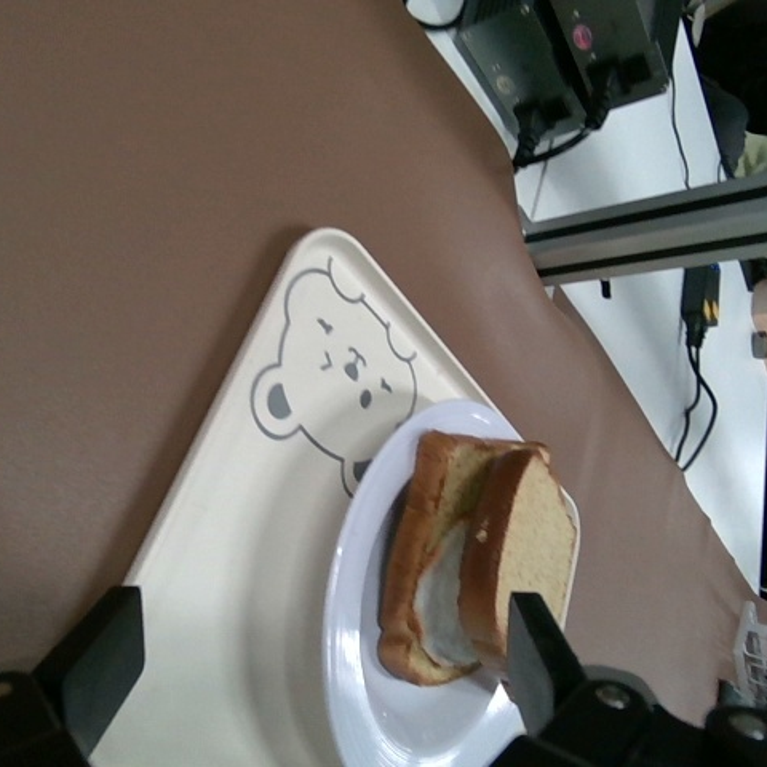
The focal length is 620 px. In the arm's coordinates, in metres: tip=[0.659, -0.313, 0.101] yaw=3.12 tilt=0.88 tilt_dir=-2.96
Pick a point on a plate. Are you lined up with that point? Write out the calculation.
Plate: pixel (390, 723)
Where the gripper would land if lowered vertically: (123, 572)
Gap right in the image ~ 0.143 m
Gap up in the image ~ -0.103 m
Image right, in the arm's axes = (cos(yaw), sin(yaw)) = (cos(3.12), sin(3.12)) = (-1.000, 0.022)
Image up, in the arm's axes = (-sin(yaw), cos(yaw)) = (-0.022, -1.000)
Move = gap right * image right + gap up * image up = 0.143 * (-1.000, 0.022) + (-0.103) * (-0.022, -1.000) = (-0.141, 0.106) m
Goal = tip + move = (0.659, -0.313) + (-0.141, 0.106) = (0.518, -0.207) m
Distance to move = sqrt((-0.141)**2 + 0.106**2) = 0.176 m
Lined up (within 0.02 m)? 0.176 >= 0.02, so no
